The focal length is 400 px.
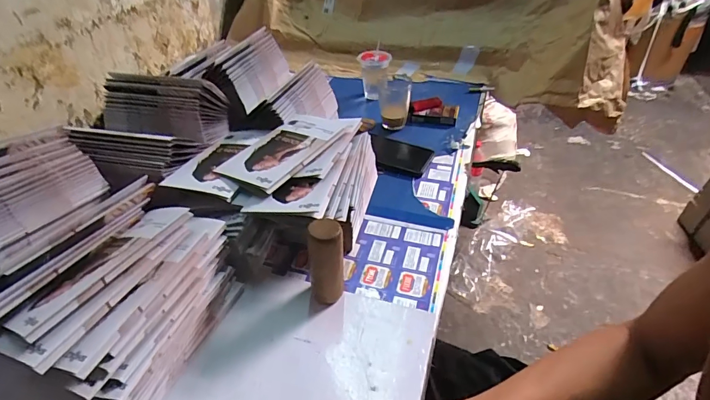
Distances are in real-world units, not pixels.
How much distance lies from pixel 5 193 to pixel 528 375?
22.40 inches

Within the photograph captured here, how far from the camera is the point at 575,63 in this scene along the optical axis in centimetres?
83.9

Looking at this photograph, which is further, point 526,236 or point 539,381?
point 526,236

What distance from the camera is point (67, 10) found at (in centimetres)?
66.5

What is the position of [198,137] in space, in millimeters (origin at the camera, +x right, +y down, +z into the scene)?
(-243, -97, 619)

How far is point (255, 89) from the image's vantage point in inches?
28.03

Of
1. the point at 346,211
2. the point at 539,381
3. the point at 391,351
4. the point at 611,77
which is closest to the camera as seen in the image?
the point at 539,381

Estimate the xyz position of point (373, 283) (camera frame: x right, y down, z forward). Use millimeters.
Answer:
(23, 108, 514)

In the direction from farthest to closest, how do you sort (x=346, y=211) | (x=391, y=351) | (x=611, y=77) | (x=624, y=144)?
(x=624, y=144) → (x=611, y=77) → (x=346, y=211) → (x=391, y=351)

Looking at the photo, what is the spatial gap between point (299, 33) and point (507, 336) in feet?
3.660

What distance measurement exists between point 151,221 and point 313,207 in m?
0.181

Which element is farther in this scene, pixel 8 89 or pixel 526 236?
pixel 526 236

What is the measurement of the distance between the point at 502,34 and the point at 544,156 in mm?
1325

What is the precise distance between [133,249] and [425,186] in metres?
0.433

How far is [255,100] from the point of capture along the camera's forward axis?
701 millimetres

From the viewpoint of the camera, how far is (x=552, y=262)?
1509 mm

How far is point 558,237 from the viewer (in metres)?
1.603

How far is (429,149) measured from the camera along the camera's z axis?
28.65 inches

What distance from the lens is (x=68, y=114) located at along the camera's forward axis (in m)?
0.691

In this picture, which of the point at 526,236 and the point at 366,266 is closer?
the point at 366,266

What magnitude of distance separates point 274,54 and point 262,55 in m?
0.045

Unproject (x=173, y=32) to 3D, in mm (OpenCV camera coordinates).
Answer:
(-410, -377, 901)

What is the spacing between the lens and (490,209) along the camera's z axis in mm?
1715
